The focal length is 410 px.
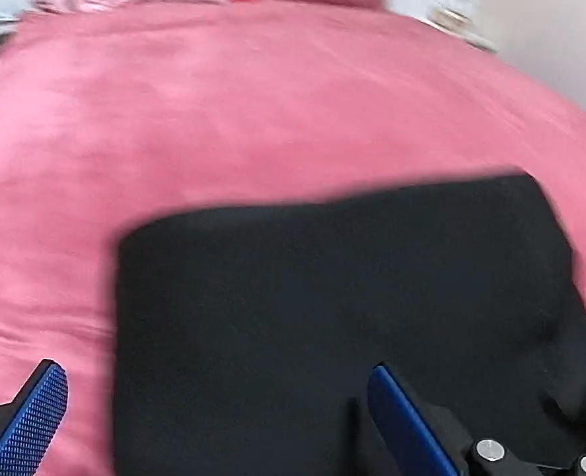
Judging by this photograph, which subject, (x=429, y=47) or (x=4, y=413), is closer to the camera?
(x=4, y=413)

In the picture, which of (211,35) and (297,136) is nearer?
(297,136)

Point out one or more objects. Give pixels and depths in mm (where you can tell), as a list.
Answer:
- black pants (351, 292)
- pink bed (153, 114): 417 mm

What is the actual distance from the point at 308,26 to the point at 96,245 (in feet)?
3.117

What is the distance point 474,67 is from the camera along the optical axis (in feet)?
3.206

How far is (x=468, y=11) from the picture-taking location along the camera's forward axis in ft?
6.317

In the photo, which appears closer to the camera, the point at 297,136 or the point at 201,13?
the point at 297,136

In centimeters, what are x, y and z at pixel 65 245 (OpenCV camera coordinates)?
(-15.6, 0.4, 25.0)

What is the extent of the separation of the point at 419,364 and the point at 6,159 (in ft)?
1.297

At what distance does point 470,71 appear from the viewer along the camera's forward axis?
90.2 cm

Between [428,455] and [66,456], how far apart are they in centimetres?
16.4

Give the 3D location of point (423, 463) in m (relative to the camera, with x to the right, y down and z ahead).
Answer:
(0.032, 0.049, 0.078)

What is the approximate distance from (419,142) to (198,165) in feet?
0.865

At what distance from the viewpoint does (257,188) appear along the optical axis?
1.096ft

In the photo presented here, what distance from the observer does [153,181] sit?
31.9 cm

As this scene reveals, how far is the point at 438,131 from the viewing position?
50.4 cm

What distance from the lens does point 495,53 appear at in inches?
80.20

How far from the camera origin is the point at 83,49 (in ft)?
2.077
